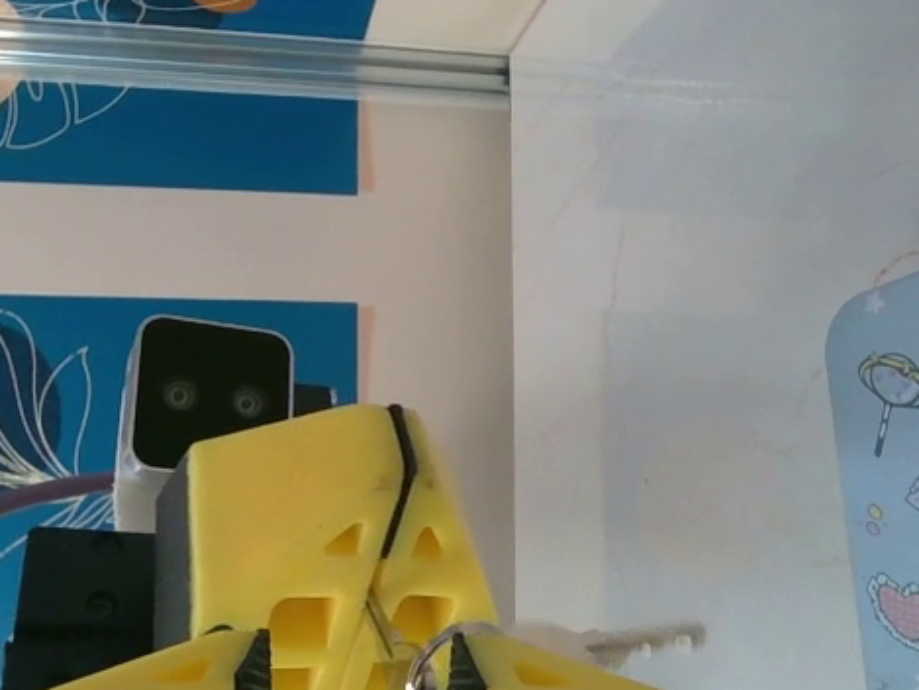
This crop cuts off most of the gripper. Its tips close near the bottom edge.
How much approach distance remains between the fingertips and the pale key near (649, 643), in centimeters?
26.3 cm.
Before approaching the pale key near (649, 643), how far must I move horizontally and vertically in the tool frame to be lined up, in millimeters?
Right: 169 mm, down: 254 mm.
